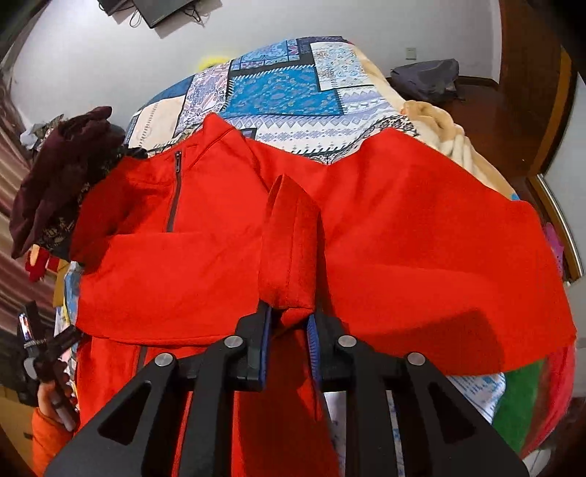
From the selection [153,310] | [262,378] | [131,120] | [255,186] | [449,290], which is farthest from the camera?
[131,120]

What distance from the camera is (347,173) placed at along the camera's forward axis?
19.4cm

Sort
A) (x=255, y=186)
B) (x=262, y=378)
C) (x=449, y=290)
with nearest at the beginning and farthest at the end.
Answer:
1. (x=262, y=378)
2. (x=449, y=290)
3. (x=255, y=186)

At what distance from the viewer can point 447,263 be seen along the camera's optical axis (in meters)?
0.114

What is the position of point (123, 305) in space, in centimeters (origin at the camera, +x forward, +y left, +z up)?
(20.7, 19.4, -7.5)

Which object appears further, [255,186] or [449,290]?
[255,186]

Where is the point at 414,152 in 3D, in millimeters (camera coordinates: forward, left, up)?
(143, -98, 69)

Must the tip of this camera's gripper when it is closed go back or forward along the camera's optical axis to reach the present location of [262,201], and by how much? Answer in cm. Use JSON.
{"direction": "forward", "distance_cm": 9.4}

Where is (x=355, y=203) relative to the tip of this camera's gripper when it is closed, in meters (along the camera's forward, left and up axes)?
(0.037, -0.051, 0.066)

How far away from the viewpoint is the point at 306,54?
1.445ft

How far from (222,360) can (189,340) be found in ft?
0.376

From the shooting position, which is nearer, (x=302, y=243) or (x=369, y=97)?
(x=302, y=243)

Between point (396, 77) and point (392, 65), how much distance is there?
0.632ft

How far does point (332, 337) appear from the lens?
0.264 ft

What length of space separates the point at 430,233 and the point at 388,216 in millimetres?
31

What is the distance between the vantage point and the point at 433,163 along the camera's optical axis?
138mm

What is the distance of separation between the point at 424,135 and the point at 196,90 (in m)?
0.624

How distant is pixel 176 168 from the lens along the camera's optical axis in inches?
11.82

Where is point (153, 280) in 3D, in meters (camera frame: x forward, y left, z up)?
(0.212, 0.146, -0.041)

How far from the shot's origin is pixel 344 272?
0.438 feet

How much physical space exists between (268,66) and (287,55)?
0.064m

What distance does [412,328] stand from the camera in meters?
0.100

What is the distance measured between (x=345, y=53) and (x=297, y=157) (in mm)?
439

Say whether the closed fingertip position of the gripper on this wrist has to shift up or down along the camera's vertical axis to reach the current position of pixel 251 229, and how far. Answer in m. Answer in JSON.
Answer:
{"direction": "up", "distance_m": 0.048}

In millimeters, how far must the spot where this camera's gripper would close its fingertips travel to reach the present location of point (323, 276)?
27

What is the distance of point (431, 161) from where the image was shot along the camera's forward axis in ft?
0.454

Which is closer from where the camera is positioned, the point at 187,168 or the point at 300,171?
the point at 300,171
